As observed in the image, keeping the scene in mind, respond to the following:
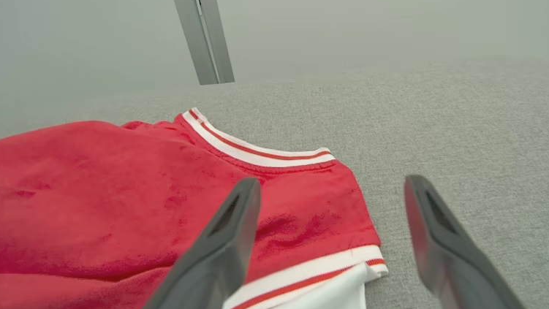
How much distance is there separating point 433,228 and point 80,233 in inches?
7.48

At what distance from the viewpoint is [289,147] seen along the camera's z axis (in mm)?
313

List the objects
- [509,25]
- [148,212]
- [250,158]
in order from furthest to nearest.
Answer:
[509,25] → [250,158] → [148,212]

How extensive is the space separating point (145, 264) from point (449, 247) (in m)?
0.166

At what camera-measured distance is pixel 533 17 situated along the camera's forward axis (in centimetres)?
68.5

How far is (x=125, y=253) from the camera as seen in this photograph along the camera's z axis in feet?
0.656

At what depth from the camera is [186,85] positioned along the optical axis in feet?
2.648

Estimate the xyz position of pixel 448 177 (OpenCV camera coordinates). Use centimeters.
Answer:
(13.1, 1.7, 25.7)

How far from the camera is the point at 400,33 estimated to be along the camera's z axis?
722 mm

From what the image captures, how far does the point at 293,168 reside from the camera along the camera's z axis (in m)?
0.253

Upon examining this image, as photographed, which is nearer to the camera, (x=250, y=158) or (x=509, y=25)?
(x=250, y=158)

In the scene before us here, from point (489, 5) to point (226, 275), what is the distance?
0.812 metres

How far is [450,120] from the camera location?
322 millimetres

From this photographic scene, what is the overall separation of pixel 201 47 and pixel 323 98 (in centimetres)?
45.0

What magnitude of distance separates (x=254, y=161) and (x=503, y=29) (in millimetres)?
711

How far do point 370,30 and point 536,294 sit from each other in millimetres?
638

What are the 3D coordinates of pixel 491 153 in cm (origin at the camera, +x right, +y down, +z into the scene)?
(17.7, -0.1, 27.4)

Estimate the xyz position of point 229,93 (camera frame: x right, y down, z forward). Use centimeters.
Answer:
(-5.2, -7.2, 43.9)

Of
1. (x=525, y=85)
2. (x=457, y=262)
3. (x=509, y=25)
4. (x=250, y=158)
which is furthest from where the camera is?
(x=509, y=25)

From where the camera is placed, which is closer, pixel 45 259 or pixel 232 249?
pixel 232 249

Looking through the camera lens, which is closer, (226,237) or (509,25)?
(226,237)

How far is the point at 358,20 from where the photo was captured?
71.2cm

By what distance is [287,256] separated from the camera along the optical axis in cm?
20.5
